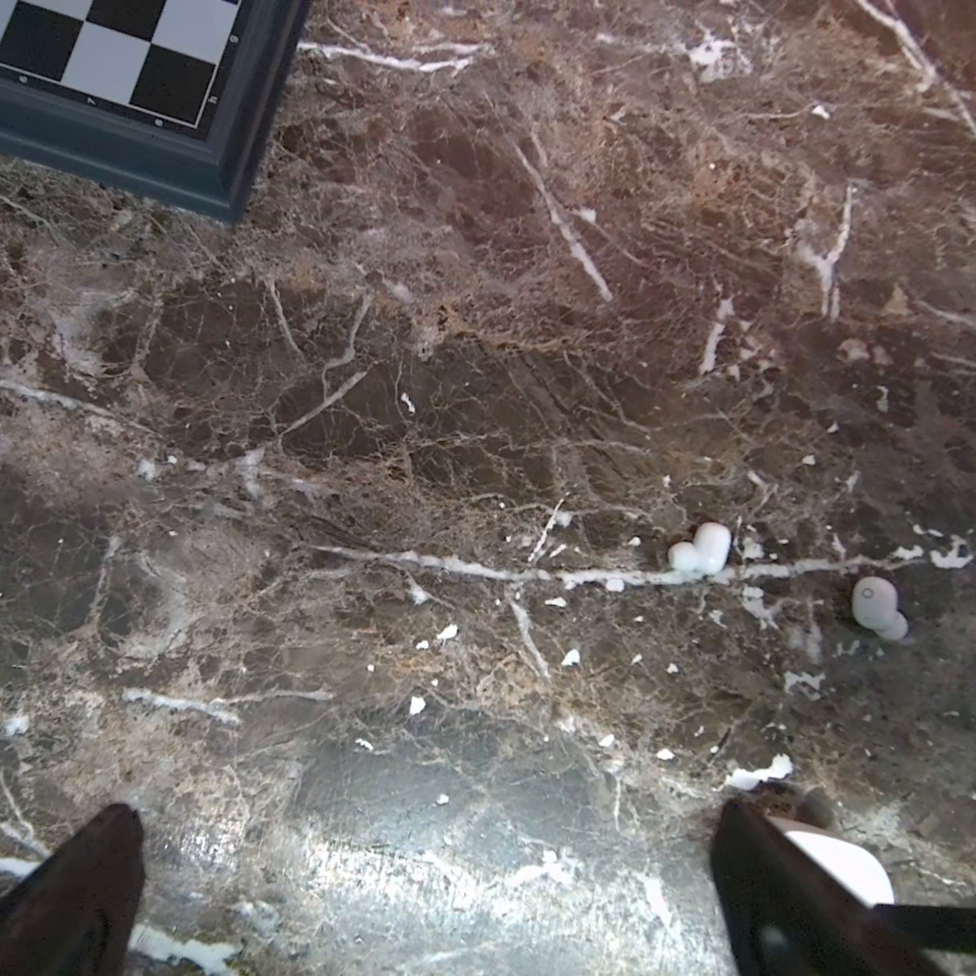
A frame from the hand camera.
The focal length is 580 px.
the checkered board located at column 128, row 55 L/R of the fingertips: left
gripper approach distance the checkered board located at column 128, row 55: 23 centimetres
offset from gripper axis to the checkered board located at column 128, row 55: 11 centimetres to the left and 13 centimetres up
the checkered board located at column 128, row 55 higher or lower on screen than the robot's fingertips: higher
